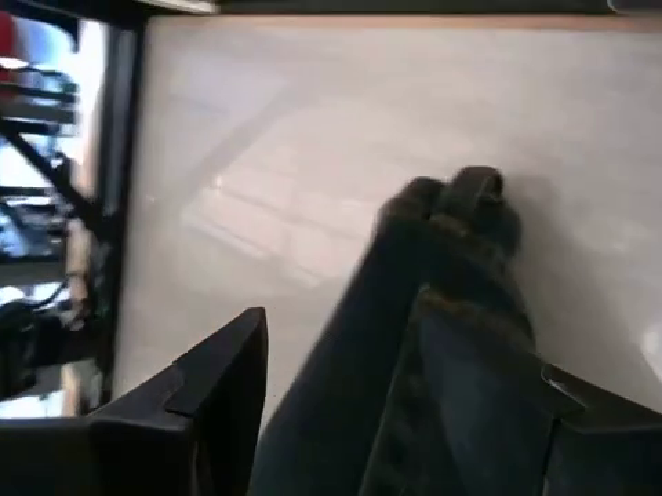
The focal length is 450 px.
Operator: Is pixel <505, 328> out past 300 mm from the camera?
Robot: No
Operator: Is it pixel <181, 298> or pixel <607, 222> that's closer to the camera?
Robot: Pixel <607, 222>
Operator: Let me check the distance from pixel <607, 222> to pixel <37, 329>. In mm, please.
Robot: 505 mm
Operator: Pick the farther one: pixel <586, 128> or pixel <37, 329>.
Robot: Pixel <37, 329>
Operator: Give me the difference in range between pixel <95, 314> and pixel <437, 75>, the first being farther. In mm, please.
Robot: 302 mm
